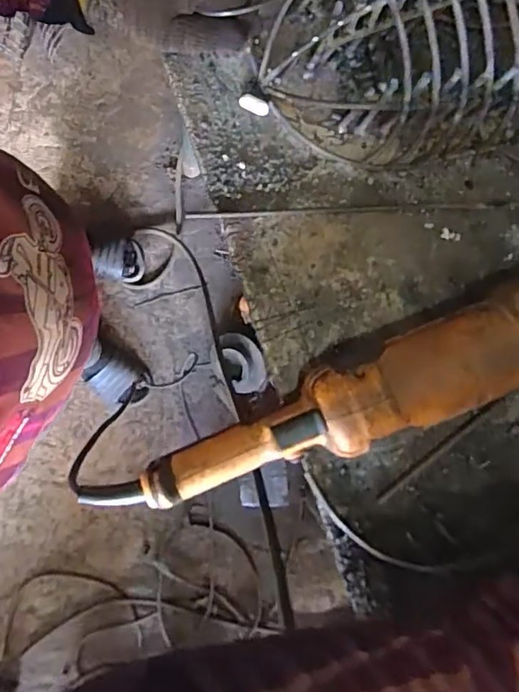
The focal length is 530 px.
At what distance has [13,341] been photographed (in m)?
0.304

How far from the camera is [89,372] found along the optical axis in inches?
49.43

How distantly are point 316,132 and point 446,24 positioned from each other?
154 millimetres

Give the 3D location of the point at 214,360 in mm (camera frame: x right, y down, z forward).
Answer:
(-118, 9, 1319)

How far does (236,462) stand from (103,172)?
1.058 meters

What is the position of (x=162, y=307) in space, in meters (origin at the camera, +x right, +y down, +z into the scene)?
(-0.244, -0.111, 1.297)

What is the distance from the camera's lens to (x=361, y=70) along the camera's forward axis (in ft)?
1.406

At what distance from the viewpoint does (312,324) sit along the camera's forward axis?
448 mm

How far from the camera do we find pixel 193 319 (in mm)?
1300

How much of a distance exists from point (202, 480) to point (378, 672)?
0.145 meters

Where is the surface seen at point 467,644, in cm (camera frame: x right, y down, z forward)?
(9.4, 12.9, 32.2)

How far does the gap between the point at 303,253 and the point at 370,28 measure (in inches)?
7.37

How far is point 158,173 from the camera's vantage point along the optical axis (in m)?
1.266

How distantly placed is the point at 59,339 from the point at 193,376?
97.8cm

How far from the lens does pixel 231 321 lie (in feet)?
4.225

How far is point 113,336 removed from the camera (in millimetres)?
1300

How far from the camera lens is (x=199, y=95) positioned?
406 millimetres
